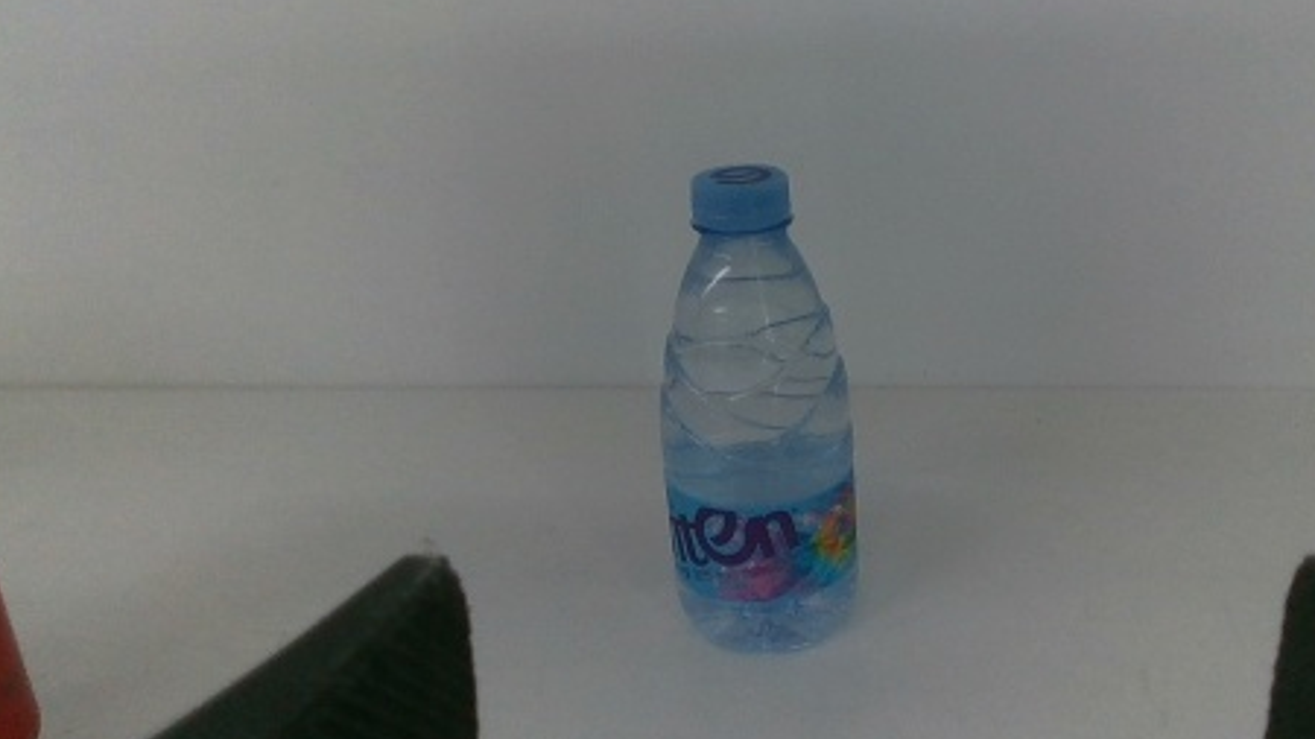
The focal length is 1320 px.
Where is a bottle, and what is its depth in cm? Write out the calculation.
Location: (755, 389)
Edges: (740, 168), (770, 649)
Size in pixels = sqrt((770 - 740)^2 + (649 - 168)^2) = 482 px
Physical size ≈ 16.4 cm
Depth = focal length * physical size / size in pixels = 1320 * 16.4 / 482 = 44.9 cm
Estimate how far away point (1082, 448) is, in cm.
59.1
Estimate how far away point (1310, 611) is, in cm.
11.0
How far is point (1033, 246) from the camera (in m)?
0.620
